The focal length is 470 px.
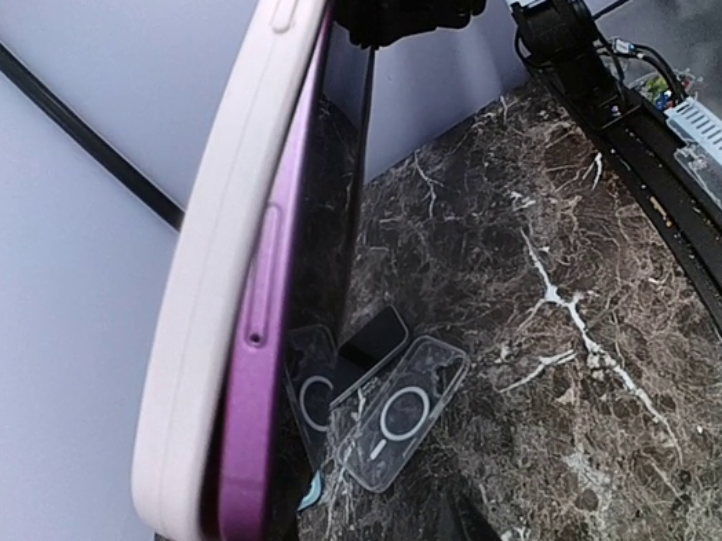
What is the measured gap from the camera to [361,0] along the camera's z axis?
0.128m

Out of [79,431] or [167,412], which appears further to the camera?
[79,431]

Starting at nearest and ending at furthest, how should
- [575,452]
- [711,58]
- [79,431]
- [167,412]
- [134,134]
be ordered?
1. [167,412]
2. [575,452]
3. [711,58]
4. [79,431]
5. [134,134]

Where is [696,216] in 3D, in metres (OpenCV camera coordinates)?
(0.286, -0.045, 0.331)

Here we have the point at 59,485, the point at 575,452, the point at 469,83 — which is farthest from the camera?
the point at 469,83

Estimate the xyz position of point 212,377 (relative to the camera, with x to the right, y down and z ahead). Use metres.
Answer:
(-0.020, 0.014, 0.061)

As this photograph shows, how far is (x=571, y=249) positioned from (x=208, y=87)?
0.667m

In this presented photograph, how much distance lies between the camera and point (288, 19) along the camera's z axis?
6.7 centimetres

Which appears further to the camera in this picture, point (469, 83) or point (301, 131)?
point (469, 83)

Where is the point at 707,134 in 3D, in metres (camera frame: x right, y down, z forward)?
(0.340, -0.133, 0.364)

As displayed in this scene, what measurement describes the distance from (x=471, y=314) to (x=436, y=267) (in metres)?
0.097

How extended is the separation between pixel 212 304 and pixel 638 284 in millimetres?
371

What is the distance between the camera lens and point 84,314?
684mm

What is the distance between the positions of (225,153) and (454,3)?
0.519 ft

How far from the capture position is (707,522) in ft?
0.655

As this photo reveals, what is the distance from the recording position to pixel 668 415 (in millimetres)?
260

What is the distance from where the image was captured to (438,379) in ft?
1.390

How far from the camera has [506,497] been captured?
1.003 feet

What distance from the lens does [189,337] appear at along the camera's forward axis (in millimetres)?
62

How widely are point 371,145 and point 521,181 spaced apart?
0.355 metres

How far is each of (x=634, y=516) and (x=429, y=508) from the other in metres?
0.162

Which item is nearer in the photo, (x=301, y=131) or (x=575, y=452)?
(x=301, y=131)

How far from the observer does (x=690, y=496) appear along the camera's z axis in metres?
0.217
